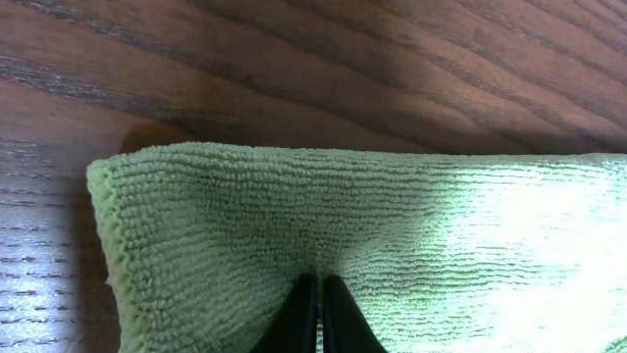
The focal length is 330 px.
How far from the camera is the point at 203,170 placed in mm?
77

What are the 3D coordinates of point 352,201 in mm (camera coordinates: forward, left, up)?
(90, -10, -7)

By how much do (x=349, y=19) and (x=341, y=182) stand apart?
0.153ft

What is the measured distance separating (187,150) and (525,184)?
0.10 m

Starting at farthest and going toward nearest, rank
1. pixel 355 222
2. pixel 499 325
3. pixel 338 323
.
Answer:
pixel 499 325 → pixel 355 222 → pixel 338 323

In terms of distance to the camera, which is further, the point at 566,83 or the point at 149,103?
the point at 566,83

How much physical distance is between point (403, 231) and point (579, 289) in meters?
0.09

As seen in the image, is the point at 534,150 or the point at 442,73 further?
the point at 534,150

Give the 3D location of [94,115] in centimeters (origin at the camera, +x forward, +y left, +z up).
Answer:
(7.4, 4.9, 1.4)

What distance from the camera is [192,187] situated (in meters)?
0.08

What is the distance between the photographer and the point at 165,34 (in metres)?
0.08

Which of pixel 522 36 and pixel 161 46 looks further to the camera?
pixel 522 36

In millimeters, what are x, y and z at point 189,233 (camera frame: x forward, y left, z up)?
(77, 29, -13)

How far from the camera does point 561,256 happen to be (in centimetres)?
12.3

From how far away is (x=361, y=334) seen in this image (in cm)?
6.1

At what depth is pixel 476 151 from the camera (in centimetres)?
11.9

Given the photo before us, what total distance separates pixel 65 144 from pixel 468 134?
0.387ft

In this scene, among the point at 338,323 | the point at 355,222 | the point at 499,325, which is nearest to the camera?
the point at 338,323

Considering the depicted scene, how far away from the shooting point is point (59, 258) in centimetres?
7.5

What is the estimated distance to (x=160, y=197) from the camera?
2.89 inches

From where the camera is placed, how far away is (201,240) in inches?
3.12

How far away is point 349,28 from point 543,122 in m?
0.09

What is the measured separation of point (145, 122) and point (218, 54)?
0.079 feet
